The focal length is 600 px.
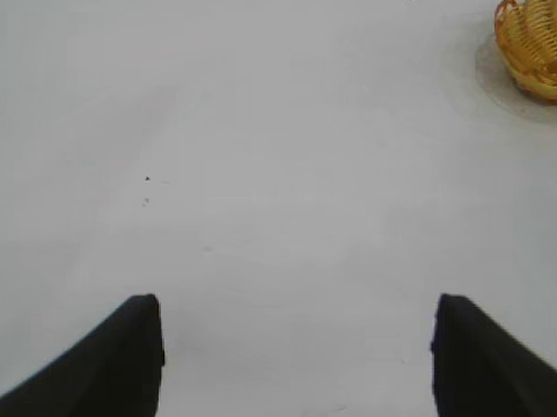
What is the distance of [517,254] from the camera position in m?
0.392

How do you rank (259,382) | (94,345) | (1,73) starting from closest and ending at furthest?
(94,345)
(259,382)
(1,73)

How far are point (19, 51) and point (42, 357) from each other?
300 millimetres

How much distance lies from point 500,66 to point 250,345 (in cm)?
31.0

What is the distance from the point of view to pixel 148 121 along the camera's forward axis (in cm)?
48.8

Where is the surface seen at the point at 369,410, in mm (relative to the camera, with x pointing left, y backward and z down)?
(-53, -344, 116)

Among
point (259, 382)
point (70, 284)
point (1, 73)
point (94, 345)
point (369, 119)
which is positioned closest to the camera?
point (94, 345)

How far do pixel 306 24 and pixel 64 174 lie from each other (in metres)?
0.249

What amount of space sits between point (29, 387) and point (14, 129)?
0.450 meters

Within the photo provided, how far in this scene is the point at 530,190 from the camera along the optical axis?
1.376 ft

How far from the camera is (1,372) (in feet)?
1.234

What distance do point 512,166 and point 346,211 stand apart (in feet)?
0.418

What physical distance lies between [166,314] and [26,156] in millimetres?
184

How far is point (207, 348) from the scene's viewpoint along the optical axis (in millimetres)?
374

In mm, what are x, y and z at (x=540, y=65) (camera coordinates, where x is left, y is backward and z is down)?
(-210, -475, -115)

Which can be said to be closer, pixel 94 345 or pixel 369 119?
pixel 94 345

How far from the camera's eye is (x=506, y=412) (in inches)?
3.40

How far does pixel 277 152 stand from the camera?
0.460 m

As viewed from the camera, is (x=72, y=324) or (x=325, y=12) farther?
(x=325, y=12)

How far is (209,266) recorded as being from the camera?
16.01 inches

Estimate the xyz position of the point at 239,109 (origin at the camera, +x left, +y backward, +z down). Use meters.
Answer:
(0.032, -0.489, -0.081)

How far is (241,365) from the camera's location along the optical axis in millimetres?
366

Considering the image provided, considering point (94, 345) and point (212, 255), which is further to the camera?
point (212, 255)
